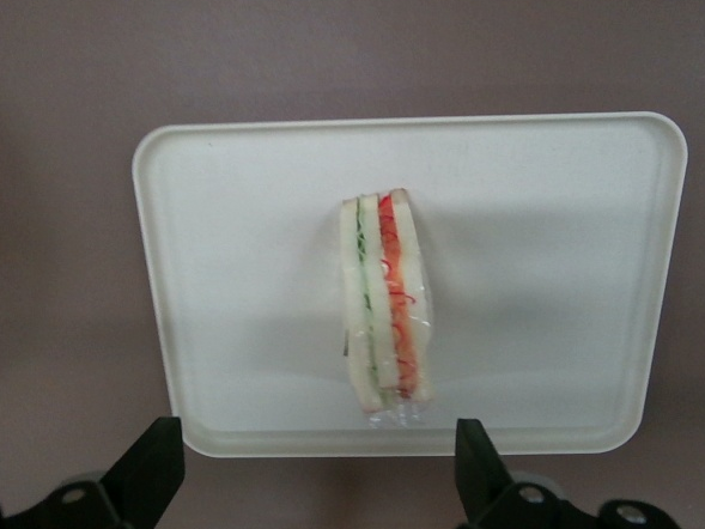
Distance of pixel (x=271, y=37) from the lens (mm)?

Roughly 309 mm.

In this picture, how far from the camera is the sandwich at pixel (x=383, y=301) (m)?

Looks like 0.287 m.

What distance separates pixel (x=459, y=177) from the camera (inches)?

The camera is 12.9 in from pixel (x=459, y=177).

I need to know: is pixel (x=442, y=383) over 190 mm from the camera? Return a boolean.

true

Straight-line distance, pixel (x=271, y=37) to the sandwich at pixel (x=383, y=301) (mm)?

Approximately 188 mm.

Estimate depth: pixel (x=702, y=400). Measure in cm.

The camera is 36.8 cm from pixel (x=702, y=400).

